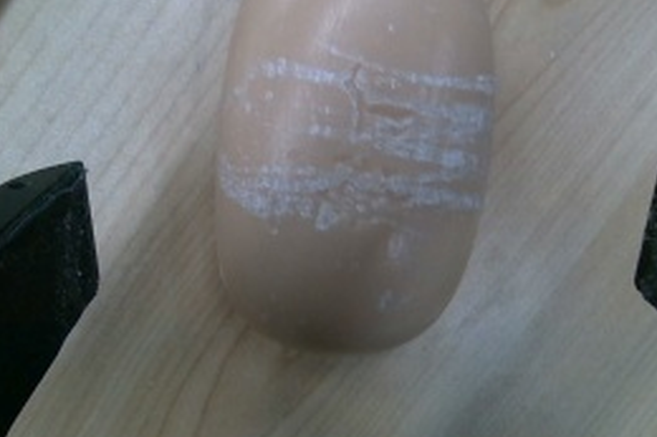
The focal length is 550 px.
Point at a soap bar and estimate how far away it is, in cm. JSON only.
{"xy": [355, 127], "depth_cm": 10.6}
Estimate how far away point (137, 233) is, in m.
0.131
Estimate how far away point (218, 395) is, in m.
0.137
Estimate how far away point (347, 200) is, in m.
0.107
